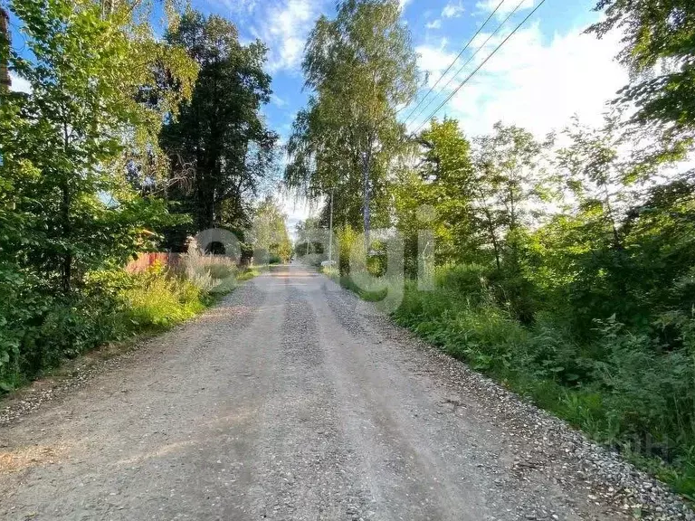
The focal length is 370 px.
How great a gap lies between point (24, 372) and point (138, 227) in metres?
2.20

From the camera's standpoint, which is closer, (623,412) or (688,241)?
(623,412)

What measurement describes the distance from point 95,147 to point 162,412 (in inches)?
133

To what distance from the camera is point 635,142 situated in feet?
16.6

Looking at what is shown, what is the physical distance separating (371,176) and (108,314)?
14.4m

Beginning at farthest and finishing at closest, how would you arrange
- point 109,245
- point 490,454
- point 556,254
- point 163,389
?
point 556,254 > point 109,245 > point 163,389 > point 490,454

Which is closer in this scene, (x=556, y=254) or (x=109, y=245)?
(x=109, y=245)

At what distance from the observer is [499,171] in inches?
297

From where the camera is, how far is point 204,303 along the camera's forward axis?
10334 millimetres

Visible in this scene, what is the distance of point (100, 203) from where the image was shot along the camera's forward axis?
15.8 ft

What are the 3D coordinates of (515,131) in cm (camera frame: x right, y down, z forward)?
(317, -247, 747)

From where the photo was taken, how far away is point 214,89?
17.5 metres

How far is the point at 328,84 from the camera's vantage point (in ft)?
51.0

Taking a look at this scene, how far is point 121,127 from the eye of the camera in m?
5.34

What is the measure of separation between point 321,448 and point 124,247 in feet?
12.6

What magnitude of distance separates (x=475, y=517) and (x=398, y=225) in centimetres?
1198

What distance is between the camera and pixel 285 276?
79.0ft

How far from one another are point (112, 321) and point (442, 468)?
5334 millimetres

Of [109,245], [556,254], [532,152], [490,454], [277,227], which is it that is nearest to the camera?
[490,454]

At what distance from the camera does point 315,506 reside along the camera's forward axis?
226 centimetres

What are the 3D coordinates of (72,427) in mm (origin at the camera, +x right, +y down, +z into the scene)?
(-2419, 1468, 3048)

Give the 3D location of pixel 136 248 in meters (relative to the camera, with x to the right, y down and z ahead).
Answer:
(-3.02, -0.17, 5.02)

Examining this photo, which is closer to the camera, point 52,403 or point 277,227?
point 52,403
